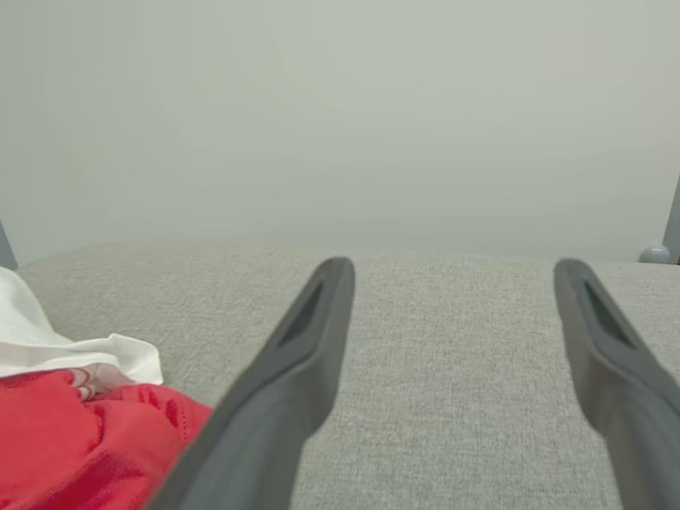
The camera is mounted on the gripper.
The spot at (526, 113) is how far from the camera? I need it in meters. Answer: 0.583 meters.
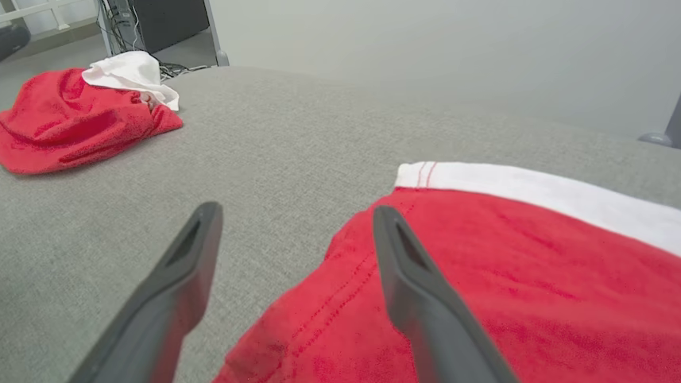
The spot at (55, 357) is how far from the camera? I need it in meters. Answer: 0.183 meters.
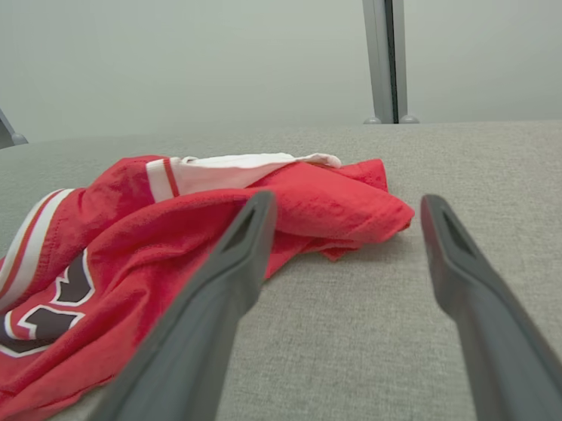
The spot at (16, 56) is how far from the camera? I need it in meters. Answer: 0.899 meters.
